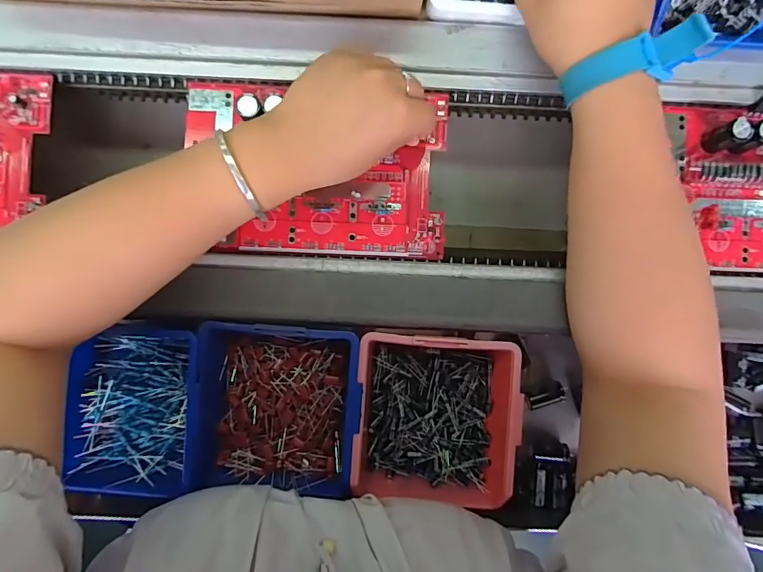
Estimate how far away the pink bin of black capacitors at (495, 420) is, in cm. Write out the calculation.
Edges: (436, 336), (436, 501)
True size ≈ 12.6 cm
Size in the image = 501 - 336 = 165 px
Focal length ≈ 450 px
Distance = focal length × true size / size in the image = 450 × 12.6 / 165 = 34.4 cm
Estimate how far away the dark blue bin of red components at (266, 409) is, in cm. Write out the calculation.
Edges: (282, 326), (282, 489)
True size ≈ 12.4 cm
Size in the image = 489 - 326 = 163 px
Distance = focal length × true size / size in the image = 450 × 12.4 / 163 = 34.2 cm
